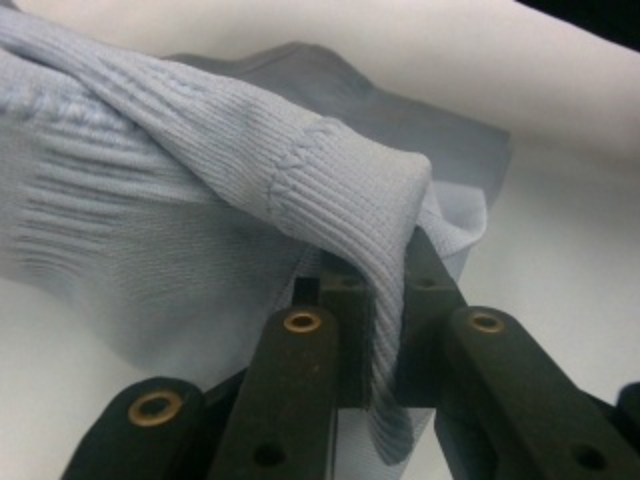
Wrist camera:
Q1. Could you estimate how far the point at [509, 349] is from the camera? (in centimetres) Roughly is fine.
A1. 7 centimetres.

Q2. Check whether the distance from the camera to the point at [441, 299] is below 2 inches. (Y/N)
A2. N.

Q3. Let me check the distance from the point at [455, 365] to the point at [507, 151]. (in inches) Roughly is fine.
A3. 8 inches.

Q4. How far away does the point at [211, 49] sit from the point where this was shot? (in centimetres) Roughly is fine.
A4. 28 centimetres.

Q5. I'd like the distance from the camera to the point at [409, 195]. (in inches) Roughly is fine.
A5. 4 inches.

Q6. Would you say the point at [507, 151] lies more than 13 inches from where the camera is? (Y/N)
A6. N.

